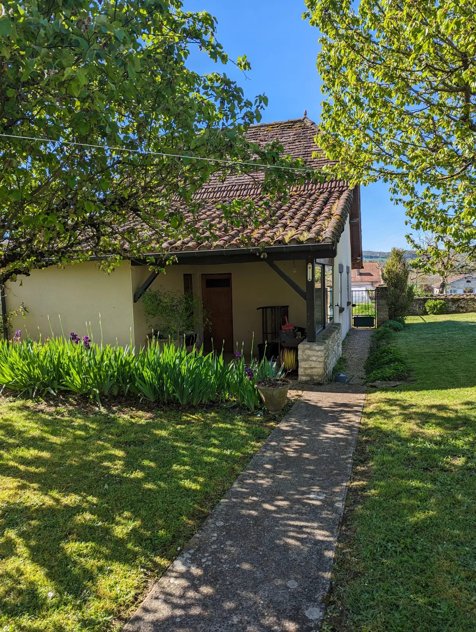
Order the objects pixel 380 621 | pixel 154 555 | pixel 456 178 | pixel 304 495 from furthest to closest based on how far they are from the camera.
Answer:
pixel 456 178 → pixel 304 495 → pixel 154 555 → pixel 380 621

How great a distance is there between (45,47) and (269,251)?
17.5ft

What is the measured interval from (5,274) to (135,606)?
5.11 metres

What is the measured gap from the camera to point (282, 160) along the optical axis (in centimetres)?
511

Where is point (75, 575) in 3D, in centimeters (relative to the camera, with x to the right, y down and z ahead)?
(-113, 181, 291)

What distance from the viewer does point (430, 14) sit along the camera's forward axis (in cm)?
548

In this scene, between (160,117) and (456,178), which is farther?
(456,178)

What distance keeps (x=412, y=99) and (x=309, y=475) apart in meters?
6.12

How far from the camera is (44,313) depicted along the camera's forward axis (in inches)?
426

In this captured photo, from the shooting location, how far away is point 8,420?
20.6ft

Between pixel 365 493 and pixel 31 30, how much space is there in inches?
181

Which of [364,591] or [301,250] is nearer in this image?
[364,591]

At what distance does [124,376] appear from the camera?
704cm

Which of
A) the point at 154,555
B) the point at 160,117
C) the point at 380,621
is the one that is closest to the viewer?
the point at 380,621

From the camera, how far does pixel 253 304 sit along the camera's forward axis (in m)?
12.3

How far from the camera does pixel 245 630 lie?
240 centimetres

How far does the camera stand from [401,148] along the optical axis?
693cm

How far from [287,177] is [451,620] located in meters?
4.32

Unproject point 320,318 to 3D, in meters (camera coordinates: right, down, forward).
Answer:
(2.08, 0.07, 10.52)

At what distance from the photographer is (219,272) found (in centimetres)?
1264

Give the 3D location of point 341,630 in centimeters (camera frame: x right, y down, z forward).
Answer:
(60, 181, 240)

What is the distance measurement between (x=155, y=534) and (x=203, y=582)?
0.71 metres

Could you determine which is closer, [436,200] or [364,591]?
[364,591]
